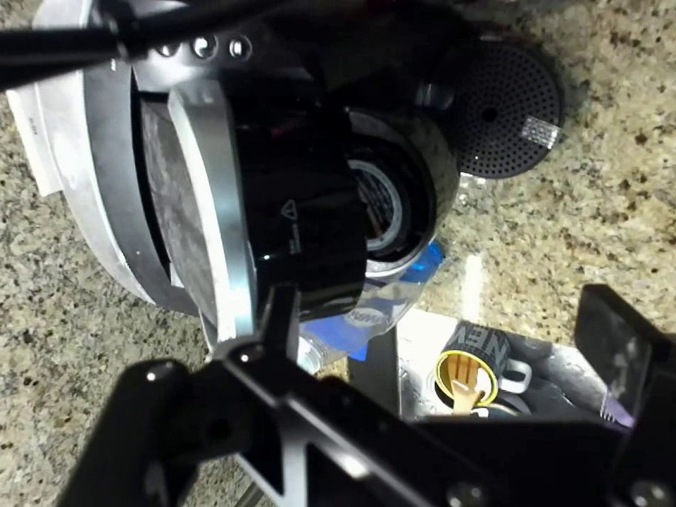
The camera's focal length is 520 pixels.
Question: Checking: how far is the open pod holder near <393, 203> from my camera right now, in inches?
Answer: 10.6 in

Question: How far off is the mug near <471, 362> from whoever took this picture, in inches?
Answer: 29.0 in

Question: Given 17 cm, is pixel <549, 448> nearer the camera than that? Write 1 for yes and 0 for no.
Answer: 1

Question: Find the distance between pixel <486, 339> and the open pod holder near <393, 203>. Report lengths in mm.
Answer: 542 mm

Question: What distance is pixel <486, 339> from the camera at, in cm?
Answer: 75.4 cm

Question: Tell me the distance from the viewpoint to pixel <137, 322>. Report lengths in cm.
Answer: 56.5 cm

